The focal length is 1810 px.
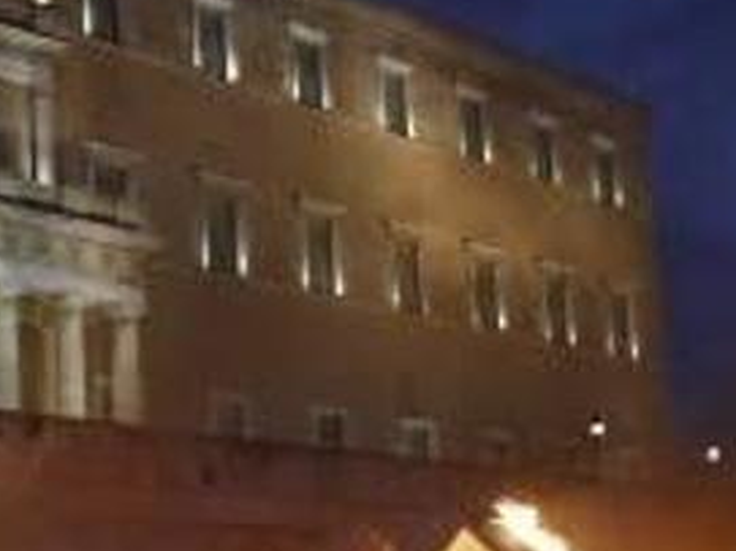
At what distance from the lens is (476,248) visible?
55380 millimetres

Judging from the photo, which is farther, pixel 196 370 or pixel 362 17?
pixel 362 17

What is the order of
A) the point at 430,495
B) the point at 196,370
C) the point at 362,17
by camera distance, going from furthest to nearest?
the point at 362,17 > the point at 196,370 > the point at 430,495

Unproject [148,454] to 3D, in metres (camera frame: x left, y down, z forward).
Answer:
(3.29, 2.69, 27.00)

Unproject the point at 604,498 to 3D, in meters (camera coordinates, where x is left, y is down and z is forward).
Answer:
(-4.43, 4.23, 35.08)

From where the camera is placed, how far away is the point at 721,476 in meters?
43.2

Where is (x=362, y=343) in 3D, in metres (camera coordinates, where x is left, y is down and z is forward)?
(0.17, 1.86, 49.97)

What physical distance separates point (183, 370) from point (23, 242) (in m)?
8.21

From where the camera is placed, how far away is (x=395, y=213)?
52.5m

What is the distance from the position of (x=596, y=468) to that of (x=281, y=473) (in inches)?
1169

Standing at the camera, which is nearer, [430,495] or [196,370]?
[430,495]

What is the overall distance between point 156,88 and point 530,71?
17.5 metres

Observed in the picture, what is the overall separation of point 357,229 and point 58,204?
14.4 metres

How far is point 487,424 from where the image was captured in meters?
53.9

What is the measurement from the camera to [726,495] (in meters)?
38.2

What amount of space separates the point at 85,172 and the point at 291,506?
15897 mm

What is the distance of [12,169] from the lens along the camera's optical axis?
40112 mm

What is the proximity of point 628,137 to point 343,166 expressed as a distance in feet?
55.1

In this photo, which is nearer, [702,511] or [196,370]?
[702,511]

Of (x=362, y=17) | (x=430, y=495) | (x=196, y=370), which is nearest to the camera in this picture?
(x=430, y=495)

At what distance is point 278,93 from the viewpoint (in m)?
49.1

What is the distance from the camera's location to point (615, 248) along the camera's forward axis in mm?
62478

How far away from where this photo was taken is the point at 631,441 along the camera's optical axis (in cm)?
6039
